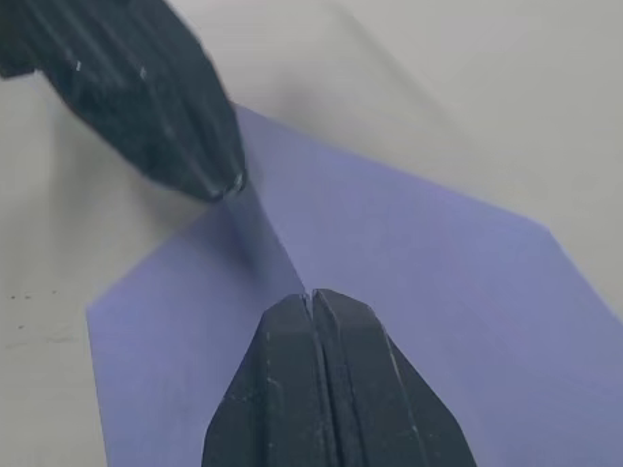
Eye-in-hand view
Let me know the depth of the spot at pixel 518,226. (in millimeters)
Looks like 138 millimetres.
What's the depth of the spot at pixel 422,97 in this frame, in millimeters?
Its depth is about 186 millimetres.
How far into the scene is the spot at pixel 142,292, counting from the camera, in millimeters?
It's about 129 millimetres away.
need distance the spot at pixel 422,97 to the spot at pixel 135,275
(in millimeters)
About 114 millimetres.
